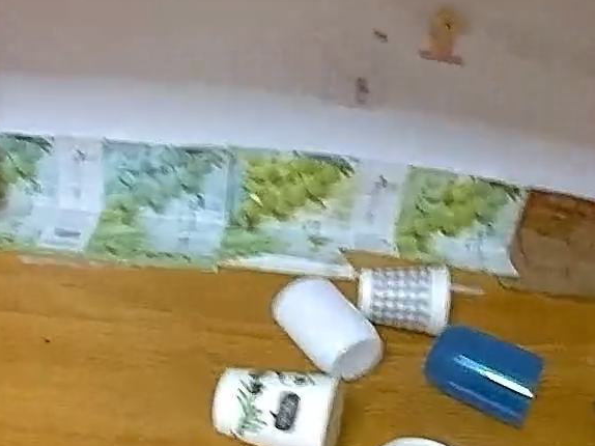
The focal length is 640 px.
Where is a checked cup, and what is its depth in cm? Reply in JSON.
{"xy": [403, 298], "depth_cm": 59.4}
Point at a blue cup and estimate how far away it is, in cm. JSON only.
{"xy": [482, 373], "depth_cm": 51.5}
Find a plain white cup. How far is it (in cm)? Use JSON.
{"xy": [324, 326], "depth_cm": 54.6}
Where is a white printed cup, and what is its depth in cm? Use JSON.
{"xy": [277, 414], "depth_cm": 44.6}
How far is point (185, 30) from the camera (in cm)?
65.3
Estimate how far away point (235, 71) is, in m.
0.677
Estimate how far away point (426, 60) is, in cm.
65.8
